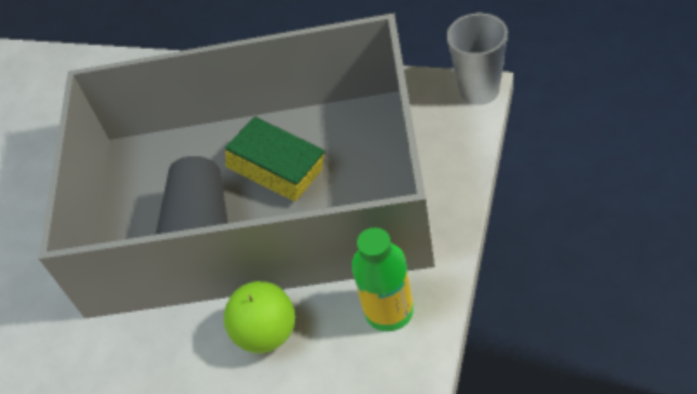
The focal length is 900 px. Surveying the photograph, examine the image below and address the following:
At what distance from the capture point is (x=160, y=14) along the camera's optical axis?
8.520 feet

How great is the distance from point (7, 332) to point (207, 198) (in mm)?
266

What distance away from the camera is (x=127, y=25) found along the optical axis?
2592 mm

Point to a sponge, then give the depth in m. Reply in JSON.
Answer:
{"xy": [274, 158], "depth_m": 0.987}

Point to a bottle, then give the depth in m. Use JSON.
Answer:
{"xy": [382, 282], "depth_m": 0.826}

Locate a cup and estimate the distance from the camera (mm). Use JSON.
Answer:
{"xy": [484, 66], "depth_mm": 996}

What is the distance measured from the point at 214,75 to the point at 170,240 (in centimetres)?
25.7

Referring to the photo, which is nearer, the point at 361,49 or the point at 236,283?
the point at 236,283

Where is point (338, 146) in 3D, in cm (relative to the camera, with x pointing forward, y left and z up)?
(104.7, 1.2, 5.9)

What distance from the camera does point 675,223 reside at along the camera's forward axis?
1.928m

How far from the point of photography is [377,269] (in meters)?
0.820

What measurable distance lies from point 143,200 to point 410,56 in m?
1.409

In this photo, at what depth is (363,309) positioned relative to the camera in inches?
35.14

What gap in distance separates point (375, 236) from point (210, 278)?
0.655ft

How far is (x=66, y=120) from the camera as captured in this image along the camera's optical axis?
3.199ft

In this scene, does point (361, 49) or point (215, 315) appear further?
point (361, 49)

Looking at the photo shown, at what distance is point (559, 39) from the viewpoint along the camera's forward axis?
2298mm

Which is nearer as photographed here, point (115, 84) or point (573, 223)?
point (115, 84)

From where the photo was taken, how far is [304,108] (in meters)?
1.092

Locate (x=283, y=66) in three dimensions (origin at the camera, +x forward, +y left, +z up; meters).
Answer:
(1.036, 0.076, 0.151)
